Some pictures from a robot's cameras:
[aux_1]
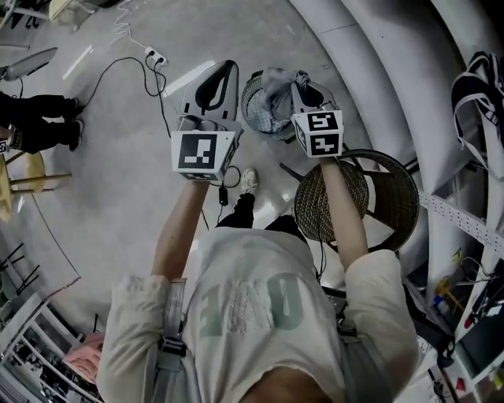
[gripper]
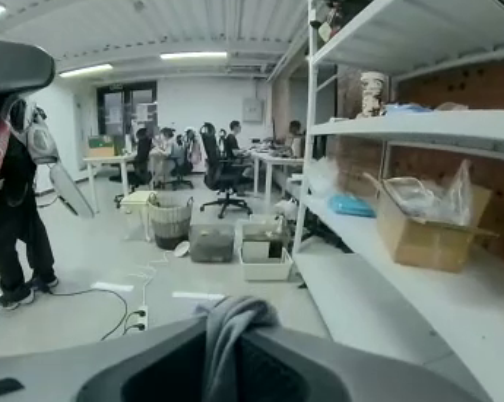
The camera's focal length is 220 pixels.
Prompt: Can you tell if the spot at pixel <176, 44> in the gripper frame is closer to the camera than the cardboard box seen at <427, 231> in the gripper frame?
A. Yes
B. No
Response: B.

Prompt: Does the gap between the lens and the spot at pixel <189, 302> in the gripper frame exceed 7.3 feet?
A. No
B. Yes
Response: A.

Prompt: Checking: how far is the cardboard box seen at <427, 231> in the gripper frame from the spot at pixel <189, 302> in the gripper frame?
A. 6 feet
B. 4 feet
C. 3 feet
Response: B.

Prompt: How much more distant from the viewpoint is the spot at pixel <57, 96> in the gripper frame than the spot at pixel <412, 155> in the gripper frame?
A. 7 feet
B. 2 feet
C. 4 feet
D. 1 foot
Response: A.

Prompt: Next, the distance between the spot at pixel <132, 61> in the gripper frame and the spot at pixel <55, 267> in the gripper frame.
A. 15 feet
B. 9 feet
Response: A.

